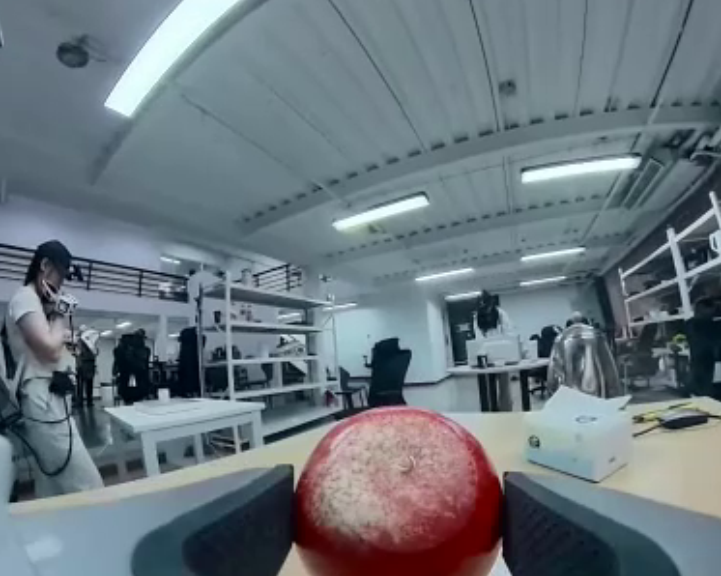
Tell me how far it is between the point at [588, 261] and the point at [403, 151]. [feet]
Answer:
12.4 feet
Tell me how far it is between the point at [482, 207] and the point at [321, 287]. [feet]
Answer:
9.7 feet
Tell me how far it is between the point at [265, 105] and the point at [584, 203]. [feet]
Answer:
13.4 feet
